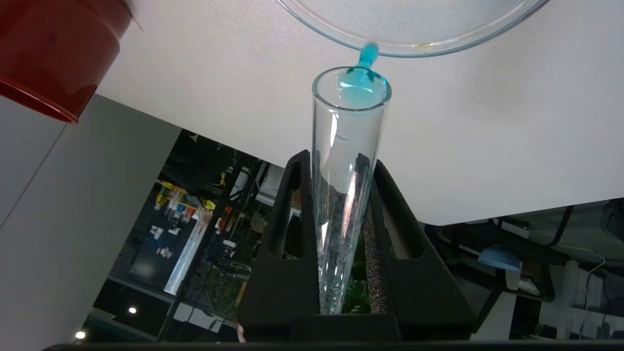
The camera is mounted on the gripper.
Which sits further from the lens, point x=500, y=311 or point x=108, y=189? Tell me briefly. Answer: Point x=500, y=311 is the more distant one.
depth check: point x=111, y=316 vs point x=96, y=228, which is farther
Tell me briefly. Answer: Point x=111, y=316, by depth.
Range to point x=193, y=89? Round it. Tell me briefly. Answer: Roughly 1 foot.
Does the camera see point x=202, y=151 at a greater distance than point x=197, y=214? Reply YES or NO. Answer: NO
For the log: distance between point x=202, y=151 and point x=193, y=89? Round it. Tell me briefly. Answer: Just about 6 feet.
